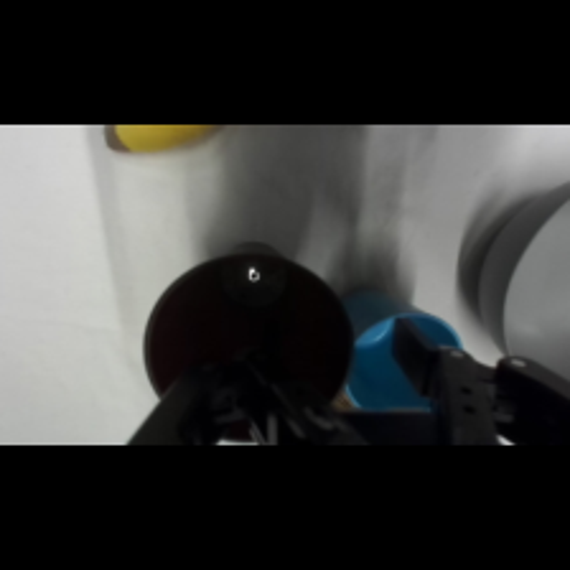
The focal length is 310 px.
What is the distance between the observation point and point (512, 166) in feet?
0.808

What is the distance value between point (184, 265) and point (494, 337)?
0.252 meters

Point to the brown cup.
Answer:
(245, 329)

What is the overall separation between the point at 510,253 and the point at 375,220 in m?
0.097

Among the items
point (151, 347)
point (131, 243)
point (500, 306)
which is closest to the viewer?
point (151, 347)

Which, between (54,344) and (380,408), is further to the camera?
(54,344)

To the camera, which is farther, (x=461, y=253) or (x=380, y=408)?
(x=461, y=253)

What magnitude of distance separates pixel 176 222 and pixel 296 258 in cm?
10.0

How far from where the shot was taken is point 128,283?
0.840ft

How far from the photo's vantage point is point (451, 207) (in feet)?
0.830

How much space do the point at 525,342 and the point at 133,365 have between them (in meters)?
0.356

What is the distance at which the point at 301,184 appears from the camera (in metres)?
0.241

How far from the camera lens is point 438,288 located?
273 millimetres

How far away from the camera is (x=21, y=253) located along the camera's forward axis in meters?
0.244

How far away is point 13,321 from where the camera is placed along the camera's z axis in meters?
0.260

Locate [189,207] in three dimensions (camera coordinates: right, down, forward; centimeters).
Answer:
(-7.6, -6.4, 24.1)

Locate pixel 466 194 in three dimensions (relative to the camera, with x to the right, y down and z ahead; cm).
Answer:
(14.7, -7.7, 25.1)

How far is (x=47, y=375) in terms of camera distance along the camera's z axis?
277mm
